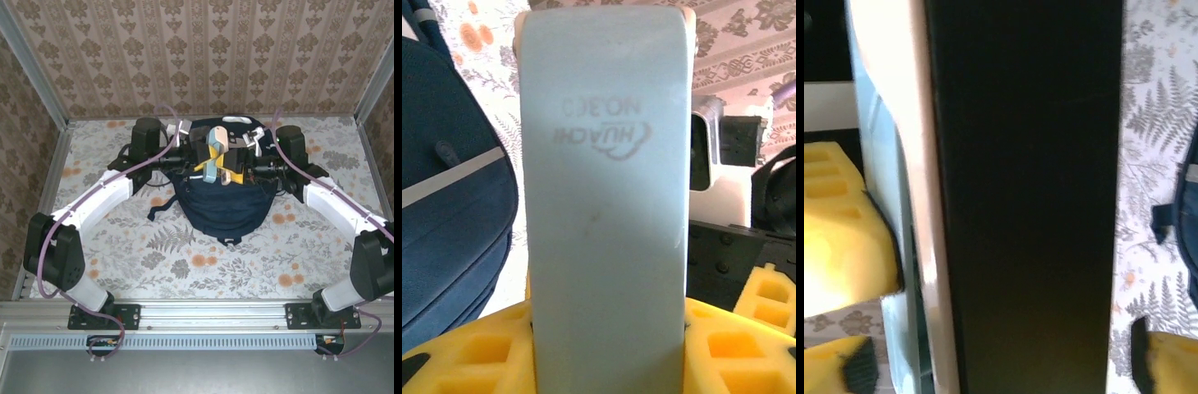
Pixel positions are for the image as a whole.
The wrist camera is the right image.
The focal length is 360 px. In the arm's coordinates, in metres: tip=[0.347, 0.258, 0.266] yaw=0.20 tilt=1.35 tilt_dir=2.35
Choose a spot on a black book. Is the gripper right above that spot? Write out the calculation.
Black book: pixel (1022, 179)
Where the gripper would land: (1006, 350)
Error right in the picture ≈ 0.053 m
Error up in the picture ≈ 0.015 m
Picture right, in the arm's axes = (cos(yaw), sin(yaw)) = (cos(0.20), sin(0.20)) = (0.980, 0.199)
Picture up, in the arm's axes = (-sin(yaw), cos(yaw)) = (-0.199, 0.980)
Move = error right · picture right + error up · picture up = 0.053 · (0.980, 0.199) + 0.015 · (-0.199, 0.980) = (0.049, 0.025) m
Target = tip + move = (0.347, 0.258) + (0.049, 0.025) = (0.396, 0.283) m
Distance to move = √(0.049² + 0.025²) = 0.055 m
Lined up (within 0.02 m)? 0.055 ≥ 0.02, so no
